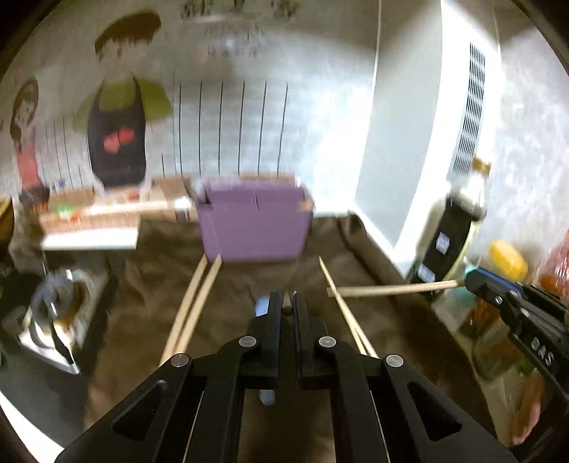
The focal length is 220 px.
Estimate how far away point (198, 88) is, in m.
0.313
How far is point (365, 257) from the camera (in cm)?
37.6
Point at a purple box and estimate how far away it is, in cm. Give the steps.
Pixel: (255, 219)
Edge pixels: (199, 221), (311, 220)
Apparent size = √((311 − 199)² + (221 − 220)²) = 112 px
Real size ≈ 18.1 cm
Distance = focal length × real size / apparent size = 220 × 18.1 / 112 = 35.6 cm
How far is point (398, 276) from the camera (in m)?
0.325
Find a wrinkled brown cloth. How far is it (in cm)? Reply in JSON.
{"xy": [277, 428], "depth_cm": 16.9}
